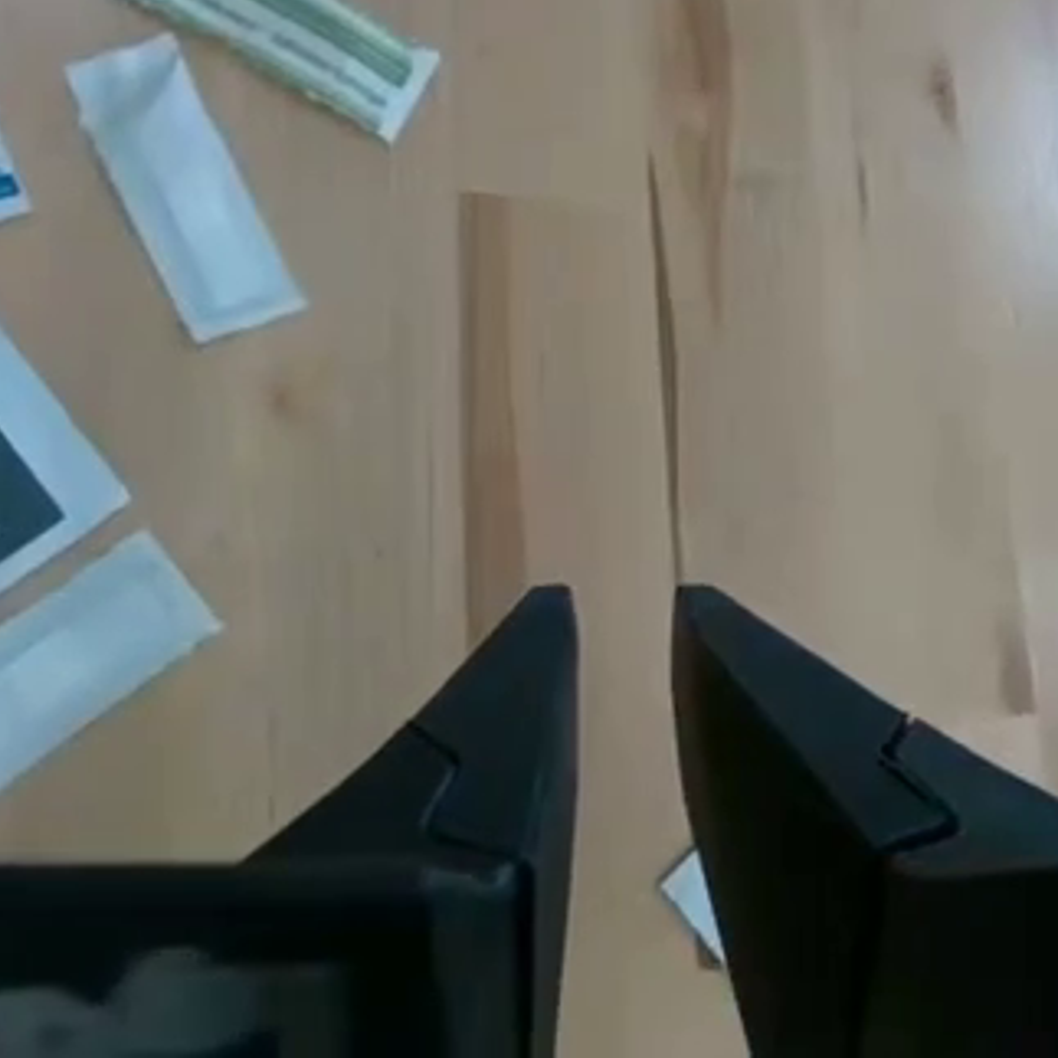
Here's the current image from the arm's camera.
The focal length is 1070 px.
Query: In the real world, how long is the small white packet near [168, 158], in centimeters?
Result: 5.9cm
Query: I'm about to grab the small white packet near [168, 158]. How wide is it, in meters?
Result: 0.022m
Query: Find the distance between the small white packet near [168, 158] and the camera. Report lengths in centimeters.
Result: 20.1cm
